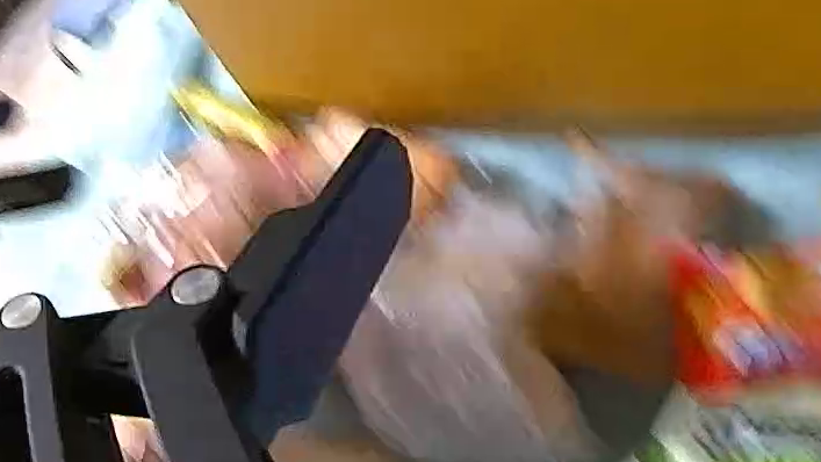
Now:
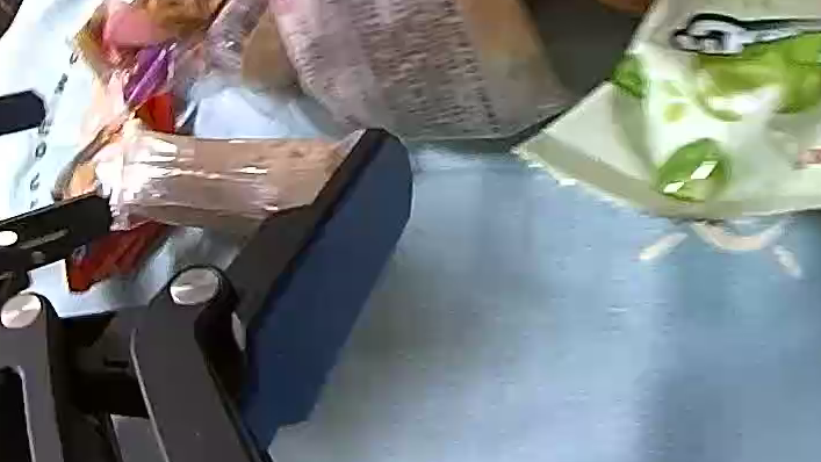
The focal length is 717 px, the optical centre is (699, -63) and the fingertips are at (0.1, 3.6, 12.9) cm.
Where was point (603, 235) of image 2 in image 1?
out of view
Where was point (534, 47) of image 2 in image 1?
[572, 411]
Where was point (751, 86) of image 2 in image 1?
out of view
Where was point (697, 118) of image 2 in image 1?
out of view
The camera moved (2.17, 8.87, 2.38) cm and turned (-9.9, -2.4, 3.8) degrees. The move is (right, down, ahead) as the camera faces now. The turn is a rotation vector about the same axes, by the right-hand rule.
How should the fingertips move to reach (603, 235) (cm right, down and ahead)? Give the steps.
In image 1: out of view, so can't triangulate
Estimated depth ≈ 16.5 cm
Right of the camera ≈ -2.4 cm
Down from the camera ≈ 7.4 cm
Offset = (right, down, depth) - fingertips = (-2.4, 7.4, 16.5) - (0.1, 3.6, 12.9) = (-2.5, 3.8, 3.6) cm
Between the fingers? no
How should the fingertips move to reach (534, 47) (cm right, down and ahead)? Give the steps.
In image 1: (572, 411)
Lens distortion: too large to triangulate
Estimated depth ≈ 17.8 cm
Right of the camera = (x - centre x) · depth / focal length = (534 - 699) · 17.8 / 717 = -4.1 cm
Down from the camera = (y - centre y) · depth / focal length = (47 - (-63)) · 17.8 / 717 = 2.7 cm
Offset = (right, down, depth) - fingertips = (-4.1, 2.7, 17.8) - (0.1, 3.6, 12.9) = (-4.2, -0.9, 4.9) cm
Between the fingers? no
